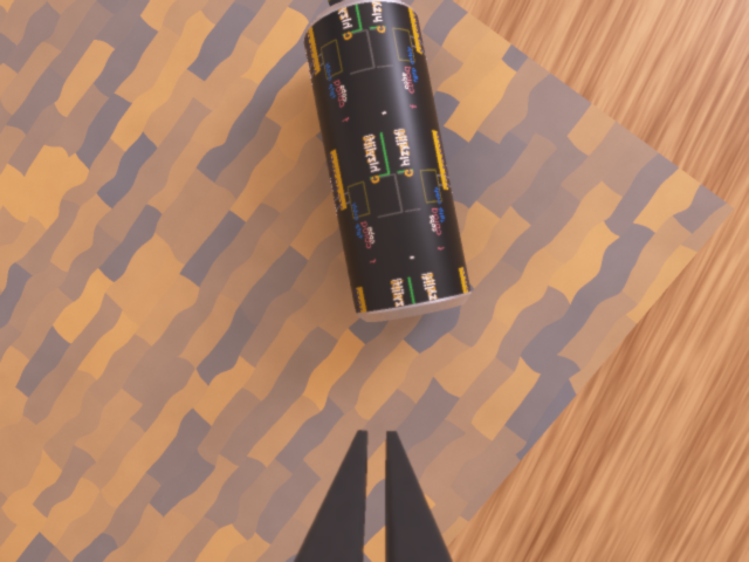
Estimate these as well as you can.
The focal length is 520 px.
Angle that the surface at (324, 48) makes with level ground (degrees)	36
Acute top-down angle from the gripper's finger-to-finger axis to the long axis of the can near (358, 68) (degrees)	78
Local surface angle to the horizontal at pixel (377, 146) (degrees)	2
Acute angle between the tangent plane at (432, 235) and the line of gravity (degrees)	58
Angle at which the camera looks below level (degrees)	84
